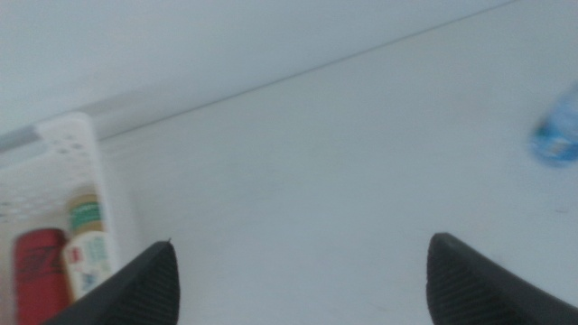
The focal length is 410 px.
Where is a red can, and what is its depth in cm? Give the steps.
Position in the image: (39, 270)
Endpoints: (14, 278), (64, 275)
Apparent size = sqrt((64 - 14)^2 + (278 - 275)^2) = 50 px
Actual size: about 5.2 cm
Depth = focal length * actual size / apparent size = 410 * 5.2 / 50 = 42.6 cm
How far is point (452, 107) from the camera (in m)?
0.59
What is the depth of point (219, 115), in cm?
61.9
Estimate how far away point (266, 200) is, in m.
0.53
